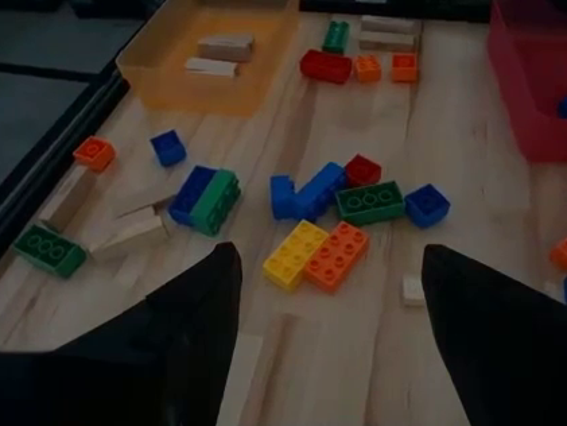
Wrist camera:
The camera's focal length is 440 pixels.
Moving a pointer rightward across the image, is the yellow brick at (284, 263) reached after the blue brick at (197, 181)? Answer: Yes.
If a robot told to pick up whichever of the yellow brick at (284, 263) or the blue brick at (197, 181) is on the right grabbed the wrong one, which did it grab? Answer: The blue brick.
